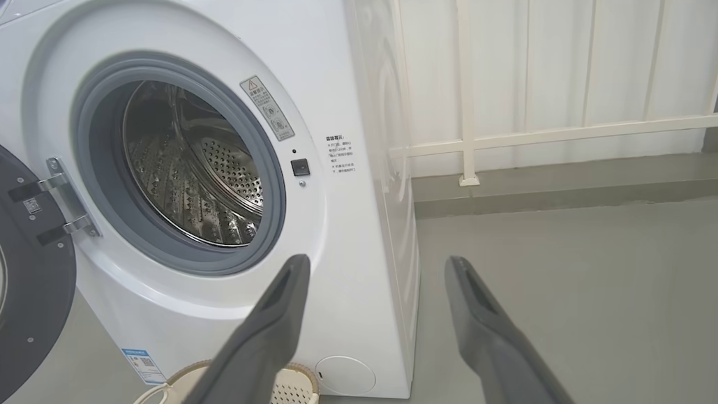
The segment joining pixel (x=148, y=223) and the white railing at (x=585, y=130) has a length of 121.9 centimeters.
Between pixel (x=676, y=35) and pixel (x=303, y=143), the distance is 118.8 centimeters.
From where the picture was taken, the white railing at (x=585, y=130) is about 108.5 centimeters away.
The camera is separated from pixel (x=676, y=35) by 94.8 centimeters.
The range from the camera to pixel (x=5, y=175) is 45.8 centimeters.
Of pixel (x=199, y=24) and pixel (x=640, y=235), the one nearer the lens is pixel (x=199, y=24).
